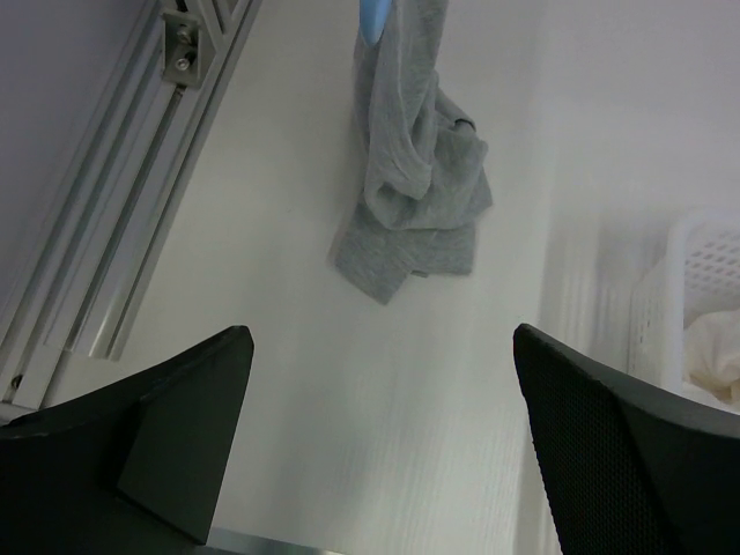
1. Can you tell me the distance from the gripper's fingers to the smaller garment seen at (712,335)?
369 millimeters.
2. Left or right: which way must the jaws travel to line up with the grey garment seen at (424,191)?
Right.
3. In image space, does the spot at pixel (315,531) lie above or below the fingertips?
Below.
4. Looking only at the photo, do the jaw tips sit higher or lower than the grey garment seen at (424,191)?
Lower.
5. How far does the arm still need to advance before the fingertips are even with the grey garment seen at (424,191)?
177 millimeters.
